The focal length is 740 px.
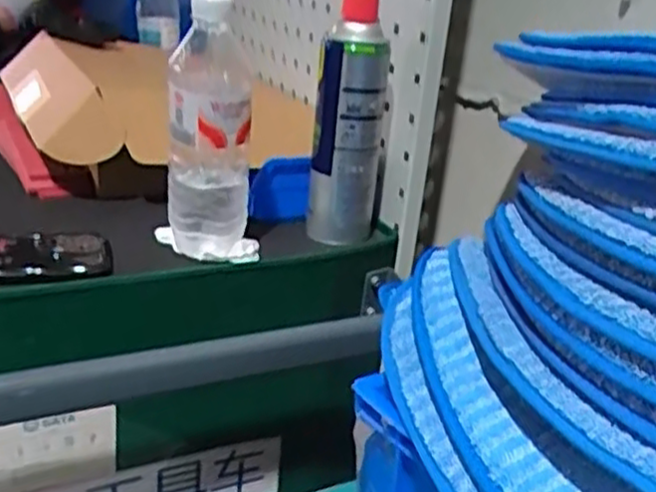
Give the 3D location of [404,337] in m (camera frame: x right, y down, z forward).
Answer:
(0.051, 0.060, 0.487)

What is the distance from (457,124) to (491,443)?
1.635 feet

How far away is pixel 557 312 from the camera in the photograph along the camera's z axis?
38.4cm

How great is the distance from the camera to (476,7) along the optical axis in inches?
30.94

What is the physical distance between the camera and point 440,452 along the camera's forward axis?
41.4cm

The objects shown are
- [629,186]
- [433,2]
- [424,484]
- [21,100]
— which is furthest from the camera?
[21,100]

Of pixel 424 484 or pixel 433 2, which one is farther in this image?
pixel 433 2

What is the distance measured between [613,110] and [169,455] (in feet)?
1.636

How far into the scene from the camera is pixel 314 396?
715 mm

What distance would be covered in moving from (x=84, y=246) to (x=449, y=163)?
41.7 centimetres

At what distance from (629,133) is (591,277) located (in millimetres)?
80

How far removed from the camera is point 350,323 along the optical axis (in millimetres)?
640

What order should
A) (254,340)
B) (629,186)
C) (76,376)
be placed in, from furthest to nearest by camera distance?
(254,340) > (76,376) > (629,186)

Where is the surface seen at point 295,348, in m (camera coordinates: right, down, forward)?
(-0.027, 0.085, 0.622)

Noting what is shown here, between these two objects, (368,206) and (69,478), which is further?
(368,206)

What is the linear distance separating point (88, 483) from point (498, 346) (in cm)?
42.2

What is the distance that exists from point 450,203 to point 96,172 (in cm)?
39.3

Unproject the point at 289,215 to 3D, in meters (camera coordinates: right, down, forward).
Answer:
(-0.040, -0.032, 0.775)

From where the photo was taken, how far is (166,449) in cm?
69.1

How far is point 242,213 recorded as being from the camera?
0.661 metres

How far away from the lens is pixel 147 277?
1.958 ft

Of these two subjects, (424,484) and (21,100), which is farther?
(21,100)

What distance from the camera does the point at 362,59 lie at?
67.5cm
